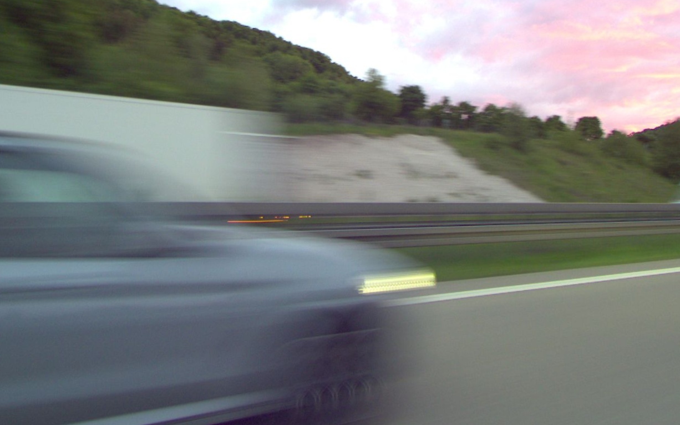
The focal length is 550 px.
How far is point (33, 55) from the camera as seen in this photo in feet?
114

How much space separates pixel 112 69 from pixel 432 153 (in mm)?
34184

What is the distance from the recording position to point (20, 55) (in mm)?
35259

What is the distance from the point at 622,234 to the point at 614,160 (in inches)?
2981

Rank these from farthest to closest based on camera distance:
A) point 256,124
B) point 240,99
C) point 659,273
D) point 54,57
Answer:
point 240,99
point 54,57
point 256,124
point 659,273

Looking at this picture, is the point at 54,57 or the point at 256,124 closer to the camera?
the point at 256,124

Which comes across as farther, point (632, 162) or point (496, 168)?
point (632, 162)

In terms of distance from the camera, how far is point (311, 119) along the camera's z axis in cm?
6610

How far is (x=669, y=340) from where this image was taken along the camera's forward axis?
5.90m

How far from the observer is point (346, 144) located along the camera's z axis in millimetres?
55920

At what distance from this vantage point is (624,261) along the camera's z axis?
39.3 ft

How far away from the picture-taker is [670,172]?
8030 centimetres

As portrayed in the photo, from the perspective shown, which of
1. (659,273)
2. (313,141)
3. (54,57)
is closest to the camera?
(659,273)

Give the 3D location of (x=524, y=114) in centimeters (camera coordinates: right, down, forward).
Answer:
(2322, -1214, 7095)

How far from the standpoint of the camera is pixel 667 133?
3220 inches

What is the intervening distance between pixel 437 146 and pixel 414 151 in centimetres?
463

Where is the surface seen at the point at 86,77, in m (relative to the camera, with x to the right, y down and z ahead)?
(-20.95, -10.66, 43.17)

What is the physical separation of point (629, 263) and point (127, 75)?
124 feet

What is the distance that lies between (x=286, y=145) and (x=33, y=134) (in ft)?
24.5

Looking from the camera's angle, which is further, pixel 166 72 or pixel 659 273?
pixel 166 72

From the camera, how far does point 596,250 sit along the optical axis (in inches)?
508

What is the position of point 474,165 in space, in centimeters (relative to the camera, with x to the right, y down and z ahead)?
(1437, -493, 6033)

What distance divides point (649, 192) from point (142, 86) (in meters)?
61.5
